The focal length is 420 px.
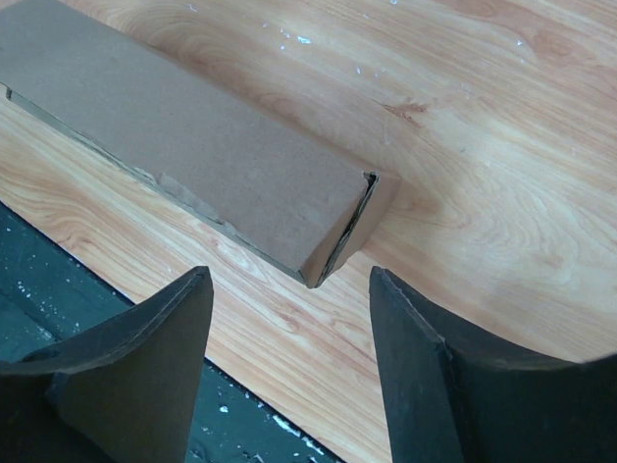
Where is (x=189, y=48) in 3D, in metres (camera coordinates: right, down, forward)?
(-0.077, -0.118, 0.267)

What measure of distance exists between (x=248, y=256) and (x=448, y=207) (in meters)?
0.125

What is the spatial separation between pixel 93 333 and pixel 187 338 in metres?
0.030

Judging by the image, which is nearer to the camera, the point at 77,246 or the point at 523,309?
the point at 523,309

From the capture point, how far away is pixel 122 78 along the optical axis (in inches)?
6.32

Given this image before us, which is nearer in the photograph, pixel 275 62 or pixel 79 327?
pixel 275 62

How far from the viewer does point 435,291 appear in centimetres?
24.2

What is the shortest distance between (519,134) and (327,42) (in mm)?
117

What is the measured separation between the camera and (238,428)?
0.933ft

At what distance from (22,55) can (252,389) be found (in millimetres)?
227

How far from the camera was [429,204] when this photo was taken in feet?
0.779

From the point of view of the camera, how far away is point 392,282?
0.408ft

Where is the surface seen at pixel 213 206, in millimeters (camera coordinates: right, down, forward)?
(-31, -8, 135)

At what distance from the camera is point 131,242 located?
0.295 m

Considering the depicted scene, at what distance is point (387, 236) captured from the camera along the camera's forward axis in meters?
0.246

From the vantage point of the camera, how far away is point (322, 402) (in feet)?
0.879

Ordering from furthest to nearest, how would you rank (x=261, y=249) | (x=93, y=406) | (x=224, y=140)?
(x=224, y=140) > (x=261, y=249) > (x=93, y=406)

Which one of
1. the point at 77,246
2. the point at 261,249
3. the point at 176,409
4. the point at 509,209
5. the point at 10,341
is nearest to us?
the point at 176,409

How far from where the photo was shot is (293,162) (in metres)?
0.149

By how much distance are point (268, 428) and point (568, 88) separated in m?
0.264

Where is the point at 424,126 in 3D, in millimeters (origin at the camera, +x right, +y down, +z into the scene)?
(63, -58, 234)

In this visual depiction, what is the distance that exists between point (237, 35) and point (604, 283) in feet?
0.810

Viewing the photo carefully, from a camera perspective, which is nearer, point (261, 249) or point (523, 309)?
point (261, 249)
